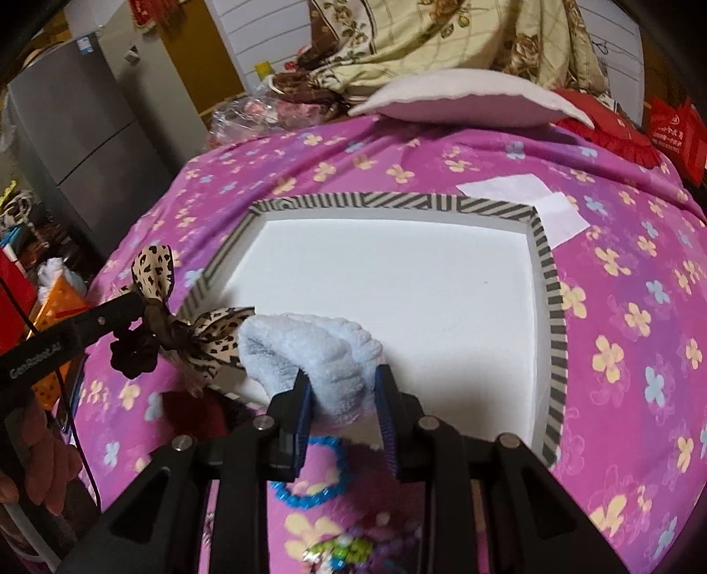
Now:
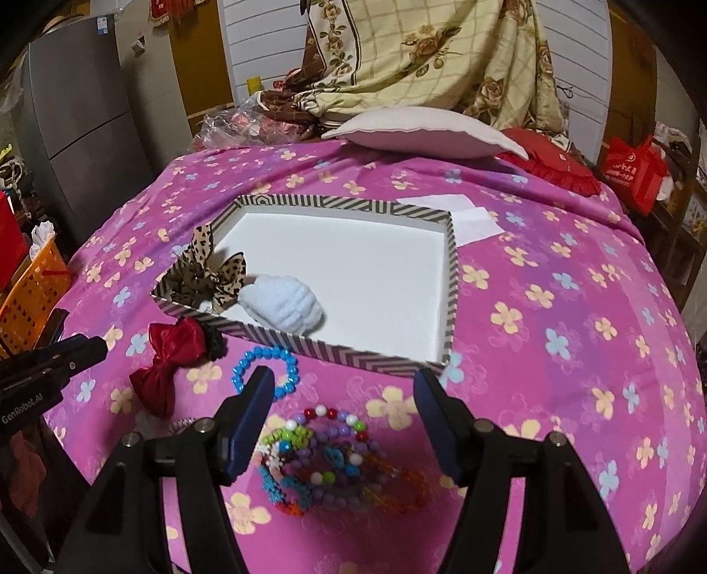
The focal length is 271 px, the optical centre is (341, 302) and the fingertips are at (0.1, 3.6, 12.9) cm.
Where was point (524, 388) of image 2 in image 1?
[618, 455]
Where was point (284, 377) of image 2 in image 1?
[334, 472]
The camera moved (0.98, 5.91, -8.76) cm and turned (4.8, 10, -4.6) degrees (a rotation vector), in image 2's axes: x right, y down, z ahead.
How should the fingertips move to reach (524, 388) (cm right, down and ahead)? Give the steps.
Same point in image 1: (618, 455)
Lens distortion: too large to triangulate
Estimated depth ≈ 20.0 cm
Right of the camera ≈ 17.0 cm
Down from the camera ≈ 8.0 cm
From the fingertips = (right, down, depth) - fingertips = (17.0, 8.0, 20.0) - (0.1, 3.6, 12.9) = (16.9, 4.4, 7.1) cm
Is that point where the fingertips would close? no
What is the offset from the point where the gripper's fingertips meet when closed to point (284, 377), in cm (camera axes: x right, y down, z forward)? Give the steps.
Same point in image 1: (334, 472)
Lens distortion: too large to triangulate
Estimated depth ≈ 23.3 cm
Right of the camera ≈ -5.1 cm
Down from the camera ≈ 6.8 cm
From the fingertips = (right, down, depth) - fingertips = (-5.1, 6.8, 23.3) - (0.1, 3.6, 12.9) = (-5.2, 3.2, 10.4) cm
Is that point where the fingertips would close? no
